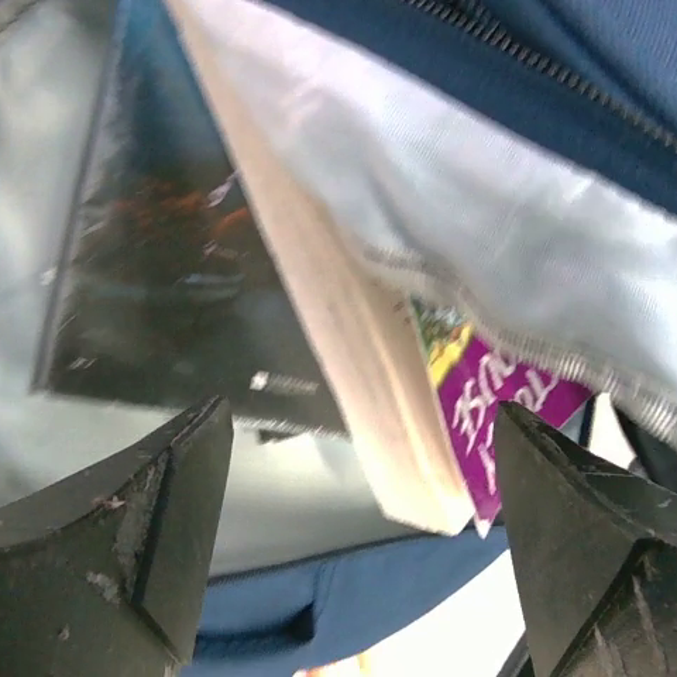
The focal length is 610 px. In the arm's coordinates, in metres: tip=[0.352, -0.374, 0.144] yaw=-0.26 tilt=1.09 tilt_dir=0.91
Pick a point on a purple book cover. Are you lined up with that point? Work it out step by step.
Purple book cover: at (473, 421)
Going straight down, the gripper lands at: (243, 409)
Gap right in the picture: about 0.053 m
Gap up in the picture: about -0.002 m
Picture right, in the arm's axes = (cos(yaw), sin(yaw)) = (cos(-0.26), sin(-0.26)) = (0.966, -0.257)
Picture up, in the arm's axes = (-sin(yaw), cos(yaw)) = (0.257, 0.966)
Move = gap right * picture right + gap up * picture up = 0.053 * (0.966, -0.257) + (-0.002) * (0.257, 0.966) = (0.051, -0.016) m
New position = tip + move = (0.352, -0.374) + (0.051, -0.016) = (0.403, -0.390) m
Distance to move = sqrt(0.051^2 + (-0.016)^2) = 0.053 m
Lined up (within 0.02 m)? 0.053 >= 0.02, so no
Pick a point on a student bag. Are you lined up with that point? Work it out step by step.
Student bag: at (653, 157)
Going straight down, the gripper lands at: (243, 409)
Gap right in the picture: about 0.038 m
Gap up in the picture: about 0.058 m
Picture right, in the arm's axes = (cos(yaw), sin(yaw)) = (cos(-0.26), sin(-0.26)) = (0.966, -0.257)
Picture up, in the arm's axes = (-sin(yaw), cos(yaw)) = (0.257, 0.966)
Move = gap right * picture right + gap up * picture up = 0.038 * (0.966, -0.257) + 0.058 * (0.257, 0.966) = (0.052, 0.046) m
New position = tip + move = (0.352, -0.374) + (0.052, 0.046) = (0.404, -0.328) m
Distance to move = sqrt(0.052^2 + 0.046^2) = 0.069 m
Lined up (within 0.02 m)? 0.069 >= 0.02, so no
